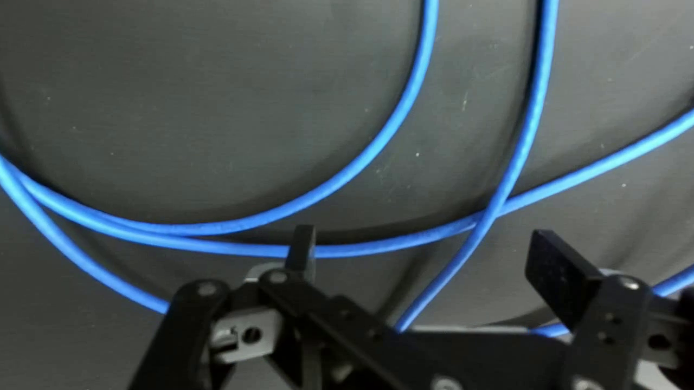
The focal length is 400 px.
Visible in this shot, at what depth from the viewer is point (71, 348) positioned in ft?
0.705

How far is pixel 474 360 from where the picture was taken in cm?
8.7

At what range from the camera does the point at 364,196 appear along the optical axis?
0.183m

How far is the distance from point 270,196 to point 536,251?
11.5 centimetres

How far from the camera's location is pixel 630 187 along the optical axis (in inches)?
7.05

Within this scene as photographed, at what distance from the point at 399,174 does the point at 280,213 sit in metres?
0.057

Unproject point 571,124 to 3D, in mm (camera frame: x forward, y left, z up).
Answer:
(171, -95, 31)

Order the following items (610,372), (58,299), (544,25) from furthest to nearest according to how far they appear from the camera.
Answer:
(58,299), (544,25), (610,372)

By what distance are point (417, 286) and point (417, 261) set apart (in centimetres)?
1.4

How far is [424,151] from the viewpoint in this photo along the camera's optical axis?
176mm

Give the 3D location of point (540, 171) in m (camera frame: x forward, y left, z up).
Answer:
(0.177, -0.085, 0.011)

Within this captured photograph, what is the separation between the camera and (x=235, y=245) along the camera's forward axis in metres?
0.189

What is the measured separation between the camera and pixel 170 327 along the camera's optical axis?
3.65 inches

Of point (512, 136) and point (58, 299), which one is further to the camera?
point (58, 299)

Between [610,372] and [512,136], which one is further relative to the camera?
[512,136]

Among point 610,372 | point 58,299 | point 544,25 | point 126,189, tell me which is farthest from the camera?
point 58,299

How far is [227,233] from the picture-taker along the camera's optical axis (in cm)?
19.0

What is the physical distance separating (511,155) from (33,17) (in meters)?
0.207

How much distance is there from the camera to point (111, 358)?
8.52 inches

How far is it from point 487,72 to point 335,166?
0.075m

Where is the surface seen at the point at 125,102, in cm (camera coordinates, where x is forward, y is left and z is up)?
(17.2, 9.6, 4.1)

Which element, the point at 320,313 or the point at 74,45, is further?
the point at 74,45

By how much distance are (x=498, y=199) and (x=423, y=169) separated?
0.035 m
